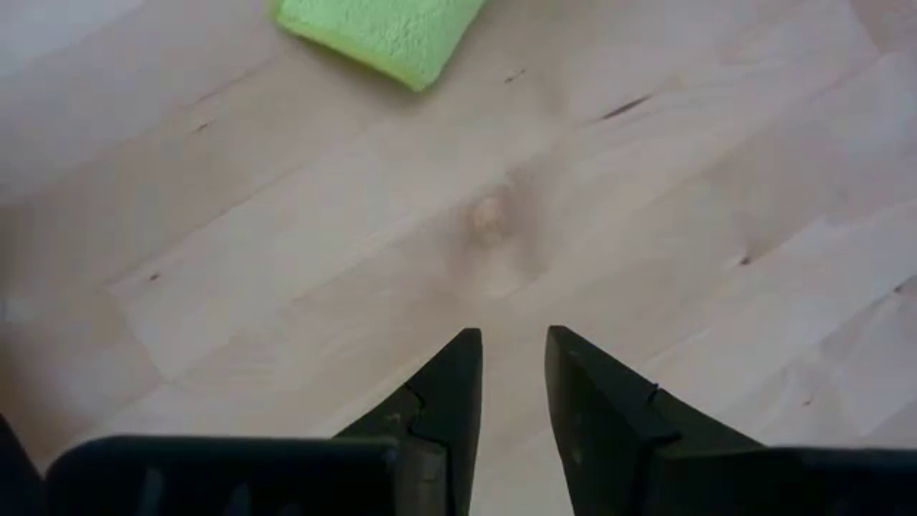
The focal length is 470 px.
By how much should the gripper move forward to bring its tips level with the lime towel located at column 381, row 29? A rough figure will do.
about 0.12m
How far do I shift left or right to line up with the lime towel located at column 381, row 29? A rough figure will do.
left by 0.04m
